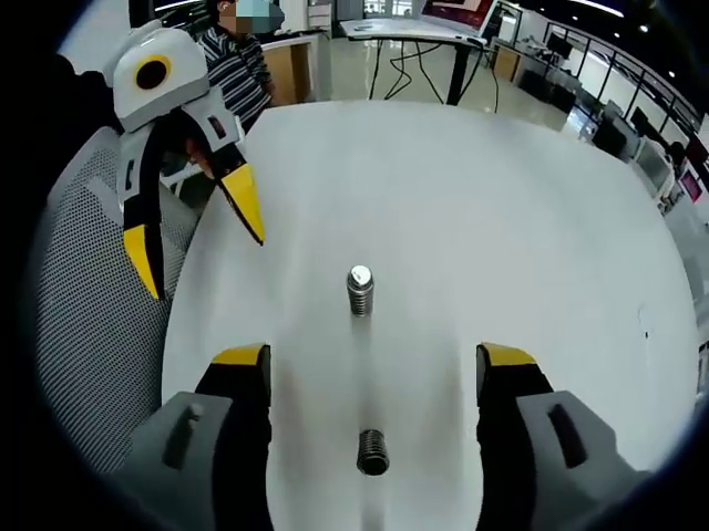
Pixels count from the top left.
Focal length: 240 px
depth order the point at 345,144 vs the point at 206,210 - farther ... the point at 345,144
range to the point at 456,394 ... 14.0 centimetres
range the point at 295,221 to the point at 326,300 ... 9.1 centimetres
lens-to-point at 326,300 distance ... 18.1 centimetres
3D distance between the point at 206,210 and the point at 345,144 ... 20.8 centimetres
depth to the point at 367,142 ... 31.1 centimetres
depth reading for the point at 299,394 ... 13.9 centimetres
